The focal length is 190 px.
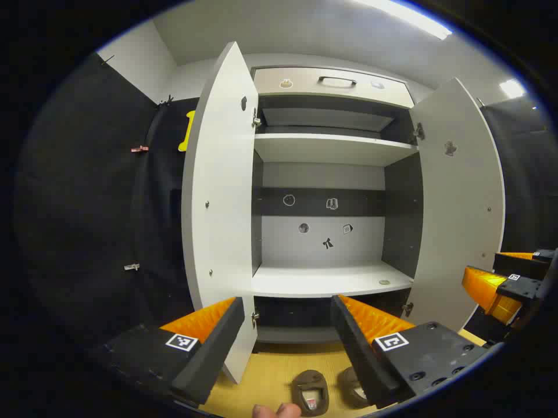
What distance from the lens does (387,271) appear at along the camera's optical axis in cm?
51.4

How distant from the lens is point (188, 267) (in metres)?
0.182

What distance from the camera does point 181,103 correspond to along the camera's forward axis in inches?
35.37

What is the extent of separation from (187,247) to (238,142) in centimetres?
24.4

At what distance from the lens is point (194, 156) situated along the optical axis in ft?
0.613

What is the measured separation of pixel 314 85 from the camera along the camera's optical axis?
0.420m

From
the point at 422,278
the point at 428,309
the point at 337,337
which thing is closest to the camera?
the point at 428,309

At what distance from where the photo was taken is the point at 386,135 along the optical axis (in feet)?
1.993

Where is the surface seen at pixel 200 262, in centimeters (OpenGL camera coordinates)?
(-9.4, -7.2, -20.0)

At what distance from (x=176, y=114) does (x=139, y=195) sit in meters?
0.605

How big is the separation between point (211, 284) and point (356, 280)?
0.422m

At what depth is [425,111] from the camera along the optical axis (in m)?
0.331

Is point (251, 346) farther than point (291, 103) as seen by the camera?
No

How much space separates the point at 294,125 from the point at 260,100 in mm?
235

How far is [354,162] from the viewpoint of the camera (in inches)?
25.63

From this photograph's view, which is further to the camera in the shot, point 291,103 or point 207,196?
point 291,103

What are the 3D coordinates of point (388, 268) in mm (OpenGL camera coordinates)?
(383, -238, -540)

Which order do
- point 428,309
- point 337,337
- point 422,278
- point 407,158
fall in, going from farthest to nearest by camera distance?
point 407,158, point 337,337, point 422,278, point 428,309

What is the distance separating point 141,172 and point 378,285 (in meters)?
1.217

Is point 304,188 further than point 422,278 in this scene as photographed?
Yes

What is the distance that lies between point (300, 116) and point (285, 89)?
18.3 cm

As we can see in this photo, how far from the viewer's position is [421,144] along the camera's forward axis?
39.1 cm

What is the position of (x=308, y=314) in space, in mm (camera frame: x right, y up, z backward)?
(100, -427, -557)
